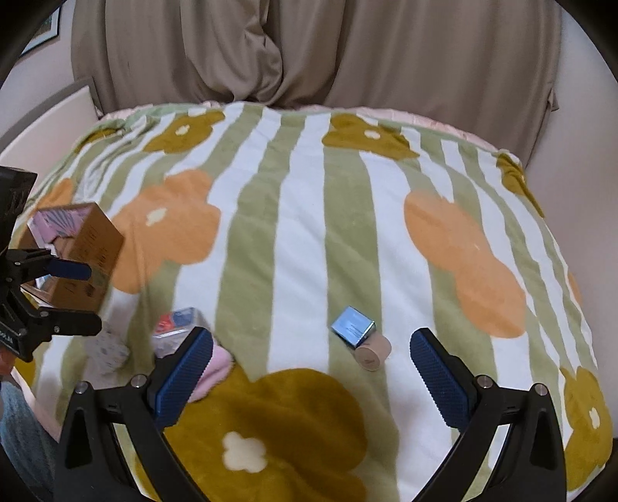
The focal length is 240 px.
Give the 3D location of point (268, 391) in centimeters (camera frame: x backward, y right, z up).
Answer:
(-21.6, -4.2, -13.1)

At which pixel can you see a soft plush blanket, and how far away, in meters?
(309, 239), 0.317 meters

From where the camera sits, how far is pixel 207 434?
16.8 cm

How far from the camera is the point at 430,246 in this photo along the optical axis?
28.4 cm

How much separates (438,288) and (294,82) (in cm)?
79.0

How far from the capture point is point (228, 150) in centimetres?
49.6

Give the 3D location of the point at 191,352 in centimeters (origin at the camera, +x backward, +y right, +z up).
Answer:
(-8.4, -4.8, -3.6)

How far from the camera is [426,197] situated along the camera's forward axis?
32.9 centimetres

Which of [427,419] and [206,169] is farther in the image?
[206,169]

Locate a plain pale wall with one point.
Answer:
[579,128]

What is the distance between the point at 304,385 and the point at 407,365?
0.379 ft

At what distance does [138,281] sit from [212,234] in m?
0.138

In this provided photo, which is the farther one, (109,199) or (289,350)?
(109,199)

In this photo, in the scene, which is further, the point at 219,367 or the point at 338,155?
the point at 338,155

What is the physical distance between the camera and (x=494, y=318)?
0.723 ft

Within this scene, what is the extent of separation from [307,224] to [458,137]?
671 millimetres

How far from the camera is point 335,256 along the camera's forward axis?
1.004ft

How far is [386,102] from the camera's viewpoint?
0.744 metres

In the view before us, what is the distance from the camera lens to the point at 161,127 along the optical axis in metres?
0.612
